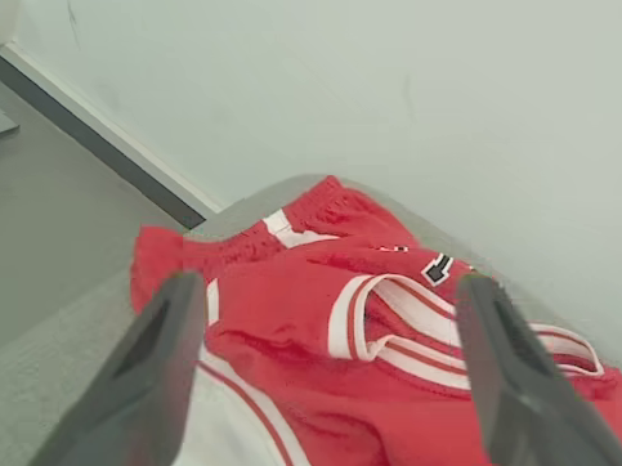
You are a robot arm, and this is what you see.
| 3D distance between the surface at <164, 195> and the surface at <514, 202> (cm) | 46 |
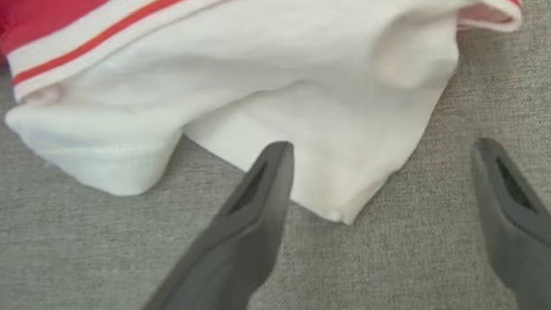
| 3D distance between the surface at <174, 130> and the surface at <248, 219> (cm) | 7 |
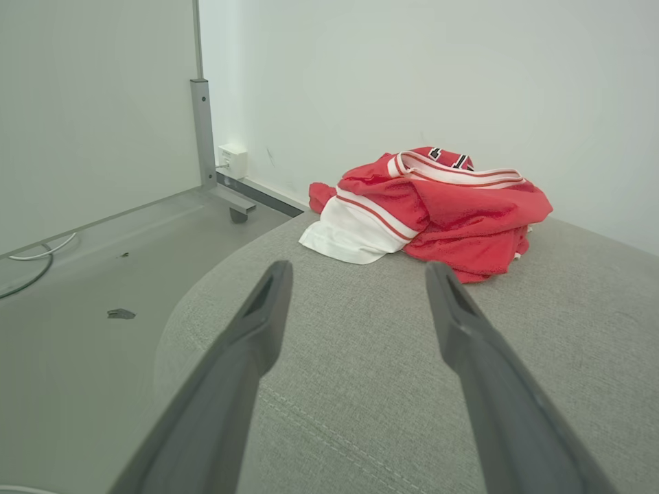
| 3D distance between the surface at <4, 105> and the surface at <171, 123> (cm) | 33 |
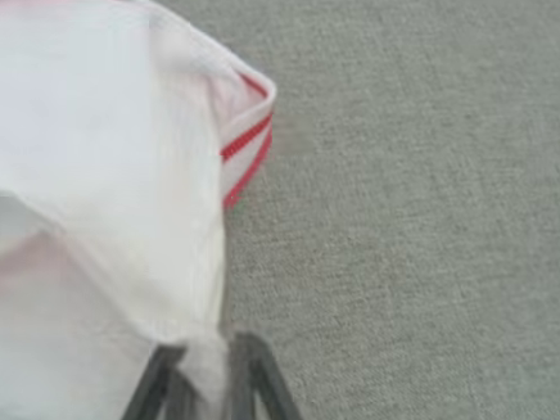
| 3D distance between the surface at <371, 176> and the surface at <207, 116> (cm) | 7 |
